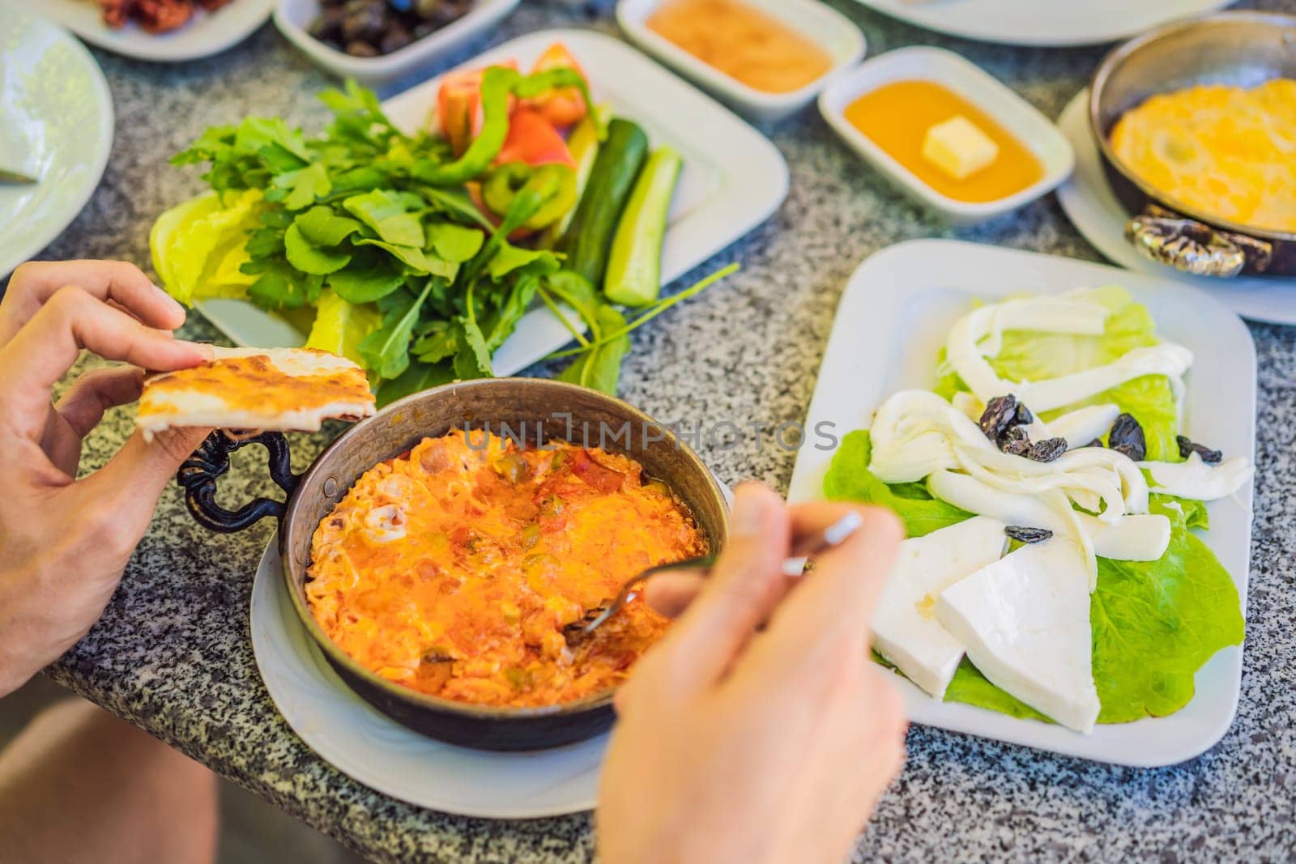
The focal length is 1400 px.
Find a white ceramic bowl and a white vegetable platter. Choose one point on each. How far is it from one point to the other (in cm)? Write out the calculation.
White ceramic bowl: at (972, 93), depth: about 75.6 cm
White vegetable platter: at (664, 112), depth: about 74.5 cm
Offset in the image plane: about 16.7 cm
Depth offset = 75.6 - 74.5 = 1.1 cm
Distance = sqrt(offset in the image plane^2 + depth offset^2) = sqrt(16.7^2 + 1.1^2) = 16.7 cm
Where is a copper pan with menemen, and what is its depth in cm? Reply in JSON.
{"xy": [481, 550], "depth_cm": 52.2}
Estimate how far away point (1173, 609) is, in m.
0.540
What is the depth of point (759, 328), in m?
0.677
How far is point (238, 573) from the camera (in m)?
0.560
